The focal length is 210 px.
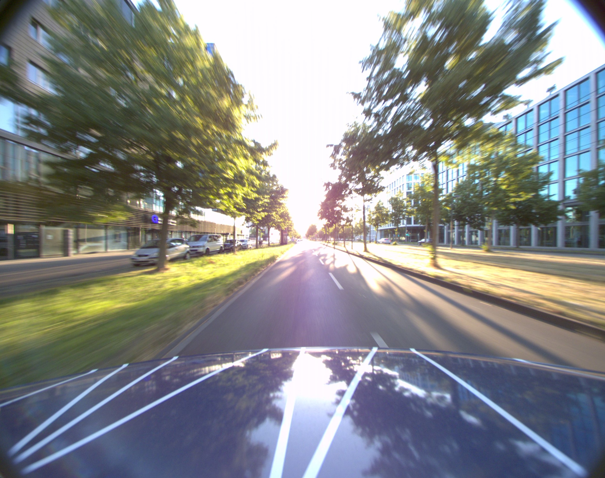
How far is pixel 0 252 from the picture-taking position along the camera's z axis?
55.9 feet

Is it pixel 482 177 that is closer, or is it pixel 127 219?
pixel 127 219

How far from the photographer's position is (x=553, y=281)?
7.02m

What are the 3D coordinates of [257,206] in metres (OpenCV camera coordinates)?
(-4.17, -3.12, 19.25)

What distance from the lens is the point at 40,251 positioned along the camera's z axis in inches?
620

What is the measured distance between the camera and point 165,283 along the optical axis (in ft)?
25.6

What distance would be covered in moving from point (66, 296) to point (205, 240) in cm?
1467

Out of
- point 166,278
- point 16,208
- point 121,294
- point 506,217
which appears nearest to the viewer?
point 121,294

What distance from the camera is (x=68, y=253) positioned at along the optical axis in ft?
55.9

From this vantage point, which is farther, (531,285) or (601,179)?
(601,179)

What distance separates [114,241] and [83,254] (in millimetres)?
3572

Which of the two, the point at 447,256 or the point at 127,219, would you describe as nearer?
the point at 127,219

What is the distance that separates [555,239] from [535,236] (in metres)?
3.65

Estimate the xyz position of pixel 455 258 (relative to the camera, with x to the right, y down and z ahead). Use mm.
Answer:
(9951, 1134, 13959)

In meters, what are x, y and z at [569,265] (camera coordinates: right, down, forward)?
(13.15, 1.21, 10.52)

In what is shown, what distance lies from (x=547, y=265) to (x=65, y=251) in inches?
1261

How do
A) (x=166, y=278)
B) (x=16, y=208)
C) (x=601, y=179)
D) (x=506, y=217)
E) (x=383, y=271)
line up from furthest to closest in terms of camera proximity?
(x=506, y=217), (x=601, y=179), (x=16, y=208), (x=383, y=271), (x=166, y=278)

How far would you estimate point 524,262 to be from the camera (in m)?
11.9

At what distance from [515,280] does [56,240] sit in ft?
93.9

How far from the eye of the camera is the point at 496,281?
7062mm

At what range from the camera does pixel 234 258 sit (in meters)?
16.0

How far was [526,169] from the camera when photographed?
1728cm

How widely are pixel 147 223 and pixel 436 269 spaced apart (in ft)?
99.5
